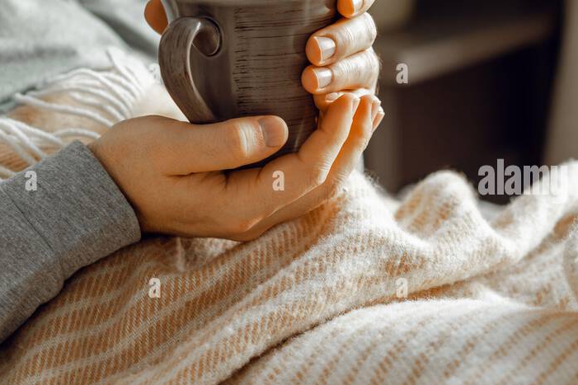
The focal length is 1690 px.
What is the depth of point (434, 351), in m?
0.874
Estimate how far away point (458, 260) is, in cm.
95.8
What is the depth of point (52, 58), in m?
1.127
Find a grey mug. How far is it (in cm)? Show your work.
Pixel: (243, 44)
Endpoints: (163, 32), (305, 55)
Span in pixels = sqrt((305 - 163)^2 + (55 - 32)^2) = 144 px
Real span ≈ 7.8 cm
Depth = focal length * real span / span in pixels = 1690 * 7.8 / 144 = 91.5 cm
